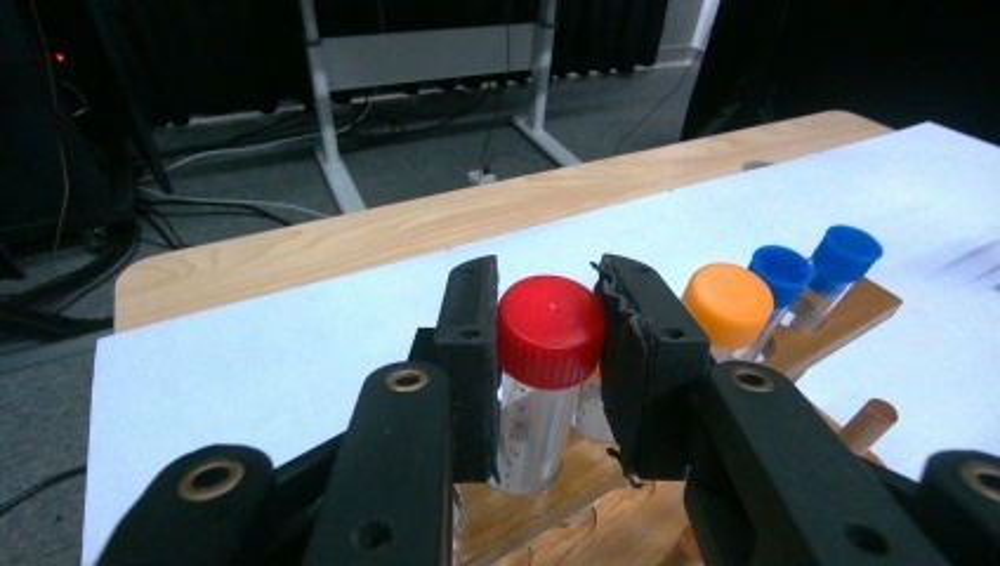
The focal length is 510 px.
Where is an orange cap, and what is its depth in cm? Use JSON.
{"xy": [727, 300], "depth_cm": 12.5}
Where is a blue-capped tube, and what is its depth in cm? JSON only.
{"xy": [847, 251], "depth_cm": 15.4}
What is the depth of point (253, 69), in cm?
178.0
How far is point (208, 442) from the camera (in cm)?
22.0
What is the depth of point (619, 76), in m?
2.456
